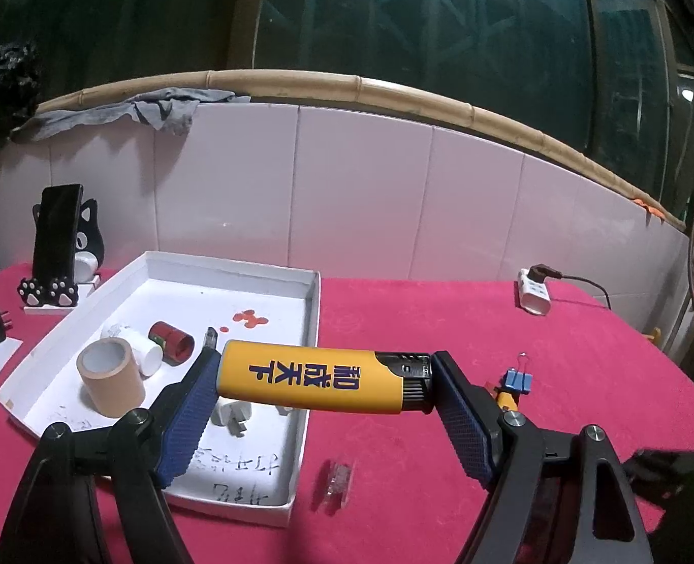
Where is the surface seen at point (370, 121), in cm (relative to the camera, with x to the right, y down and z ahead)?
(3.5, -21.9, 38.9)

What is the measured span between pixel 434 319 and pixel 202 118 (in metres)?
0.41

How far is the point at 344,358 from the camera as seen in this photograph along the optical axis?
0.359 ft

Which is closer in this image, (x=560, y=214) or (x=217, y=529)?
(x=217, y=529)

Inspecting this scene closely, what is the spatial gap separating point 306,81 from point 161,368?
0.40 metres

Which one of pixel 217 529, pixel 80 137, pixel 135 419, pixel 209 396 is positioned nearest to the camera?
pixel 135 419

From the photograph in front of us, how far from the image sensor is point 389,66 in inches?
21.27

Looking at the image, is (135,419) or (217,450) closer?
(135,419)

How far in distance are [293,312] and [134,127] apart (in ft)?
1.10

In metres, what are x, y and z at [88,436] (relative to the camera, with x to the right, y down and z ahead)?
(-0.071, 0.044, 0.057)

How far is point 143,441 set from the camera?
60 millimetres

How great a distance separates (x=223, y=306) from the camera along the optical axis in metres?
0.36

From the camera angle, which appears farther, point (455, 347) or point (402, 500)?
point (455, 347)

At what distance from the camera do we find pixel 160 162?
345mm

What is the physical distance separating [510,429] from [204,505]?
0.16 metres

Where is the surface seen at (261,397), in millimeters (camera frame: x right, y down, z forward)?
(-29, 40, 101)

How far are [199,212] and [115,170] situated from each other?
0.15 meters

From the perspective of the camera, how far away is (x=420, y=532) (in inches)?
6.11

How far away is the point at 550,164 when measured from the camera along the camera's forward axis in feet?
1.58

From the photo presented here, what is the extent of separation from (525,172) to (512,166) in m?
0.03

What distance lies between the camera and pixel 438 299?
45.9cm

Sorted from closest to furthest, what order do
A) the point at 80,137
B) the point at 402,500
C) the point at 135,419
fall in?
the point at 135,419 < the point at 402,500 < the point at 80,137

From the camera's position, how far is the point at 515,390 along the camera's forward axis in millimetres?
276
